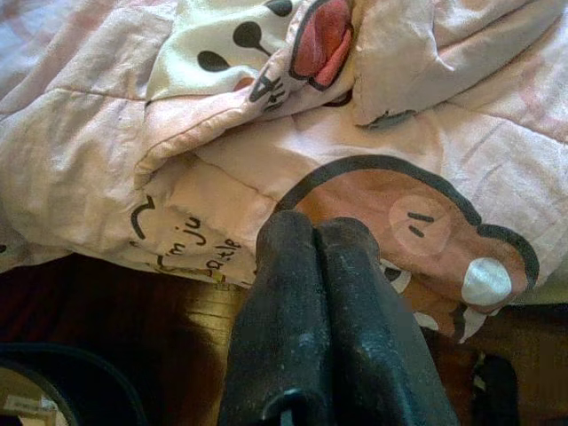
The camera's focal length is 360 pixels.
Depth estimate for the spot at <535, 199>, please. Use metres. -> 0.252
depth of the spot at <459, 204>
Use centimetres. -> 25.1
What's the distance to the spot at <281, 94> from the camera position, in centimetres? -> 23.4
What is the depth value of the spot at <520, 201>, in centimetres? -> 25.2
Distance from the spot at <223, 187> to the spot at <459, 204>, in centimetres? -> 16.9
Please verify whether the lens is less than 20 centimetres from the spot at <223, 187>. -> no
